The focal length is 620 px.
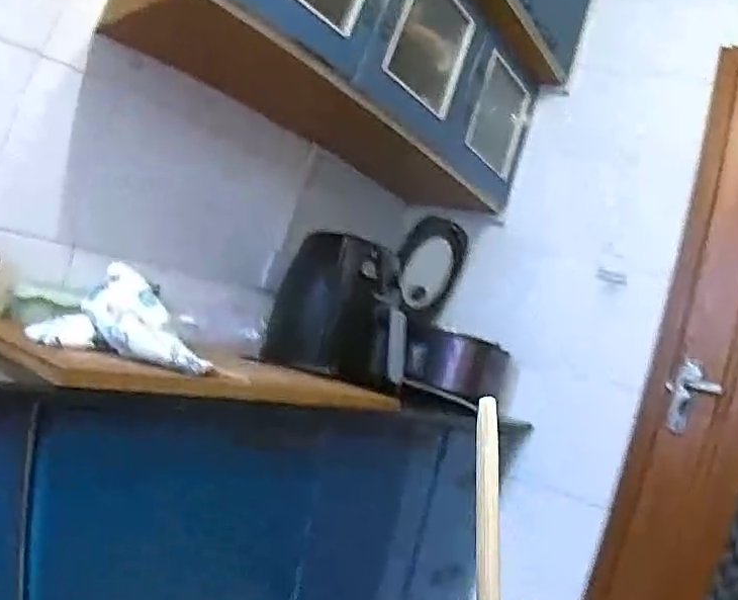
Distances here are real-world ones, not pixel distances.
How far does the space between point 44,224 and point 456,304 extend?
42.95 inches

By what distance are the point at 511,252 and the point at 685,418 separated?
2.092 ft

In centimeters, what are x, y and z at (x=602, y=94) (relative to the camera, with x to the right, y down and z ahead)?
(61.3, -60.8, 161.6)

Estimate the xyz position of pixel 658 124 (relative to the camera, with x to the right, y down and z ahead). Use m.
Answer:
(0.735, -0.507, 1.510)

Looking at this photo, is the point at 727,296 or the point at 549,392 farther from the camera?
the point at 549,392

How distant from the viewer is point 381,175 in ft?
5.280

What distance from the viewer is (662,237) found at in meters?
1.439

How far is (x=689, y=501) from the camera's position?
1.243 metres

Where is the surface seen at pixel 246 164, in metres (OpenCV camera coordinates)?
(-0.273, -0.303, 1.340)

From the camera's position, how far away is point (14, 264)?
3.127 ft

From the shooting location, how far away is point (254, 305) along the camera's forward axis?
1428 mm

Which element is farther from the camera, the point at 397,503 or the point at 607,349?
the point at 607,349

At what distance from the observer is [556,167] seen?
5.377ft

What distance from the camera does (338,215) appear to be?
62.84 inches

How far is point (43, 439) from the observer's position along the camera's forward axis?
54.0 centimetres

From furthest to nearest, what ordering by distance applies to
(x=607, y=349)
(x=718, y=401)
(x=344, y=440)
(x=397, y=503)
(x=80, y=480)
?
1. (x=607, y=349)
2. (x=718, y=401)
3. (x=397, y=503)
4. (x=344, y=440)
5. (x=80, y=480)

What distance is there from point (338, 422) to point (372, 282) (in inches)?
15.12

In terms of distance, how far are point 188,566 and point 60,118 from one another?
774mm

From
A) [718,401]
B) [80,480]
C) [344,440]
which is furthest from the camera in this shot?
[718,401]

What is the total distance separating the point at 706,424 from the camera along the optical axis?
49.77 inches

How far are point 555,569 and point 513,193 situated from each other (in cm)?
101.2

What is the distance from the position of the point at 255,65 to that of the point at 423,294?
2.541ft

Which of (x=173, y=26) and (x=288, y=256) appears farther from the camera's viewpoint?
(x=288, y=256)
